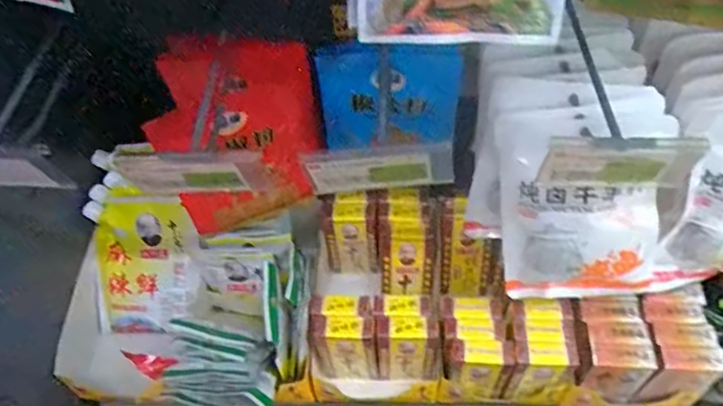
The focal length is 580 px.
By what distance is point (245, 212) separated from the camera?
0.567 metres

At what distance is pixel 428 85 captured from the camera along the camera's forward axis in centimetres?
50.6

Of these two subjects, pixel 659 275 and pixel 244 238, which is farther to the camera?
pixel 244 238

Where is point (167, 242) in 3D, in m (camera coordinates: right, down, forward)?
(-0.218, 0.045, 0.664)

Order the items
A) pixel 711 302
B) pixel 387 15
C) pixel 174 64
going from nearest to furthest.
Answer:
pixel 387 15 → pixel 174 64 → pixel 711 302

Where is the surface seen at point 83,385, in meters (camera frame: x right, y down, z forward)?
(-0.307, 0.202, 0.652)

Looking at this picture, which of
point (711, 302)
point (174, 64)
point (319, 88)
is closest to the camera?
point (174, 64)

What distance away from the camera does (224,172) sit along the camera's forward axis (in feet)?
1.287

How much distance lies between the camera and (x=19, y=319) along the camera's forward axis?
1.953 feet

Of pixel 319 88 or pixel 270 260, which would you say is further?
pixel 270 260

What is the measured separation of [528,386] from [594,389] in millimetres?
66

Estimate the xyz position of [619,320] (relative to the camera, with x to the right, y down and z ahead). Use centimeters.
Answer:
(25.2, 11.5, 56.0)

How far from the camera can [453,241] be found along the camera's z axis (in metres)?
0.672

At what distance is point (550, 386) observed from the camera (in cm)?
59.2

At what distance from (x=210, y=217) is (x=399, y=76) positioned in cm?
24.0

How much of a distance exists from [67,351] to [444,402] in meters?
0.432

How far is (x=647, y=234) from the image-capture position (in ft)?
1.513

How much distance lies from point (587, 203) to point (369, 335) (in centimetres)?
25.0

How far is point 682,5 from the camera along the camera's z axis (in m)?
0.338

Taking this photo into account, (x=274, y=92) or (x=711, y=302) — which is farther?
(x=711, y=302)

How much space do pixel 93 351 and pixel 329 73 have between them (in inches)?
17.33

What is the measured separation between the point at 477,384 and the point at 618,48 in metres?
0.346

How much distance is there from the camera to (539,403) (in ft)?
2.022
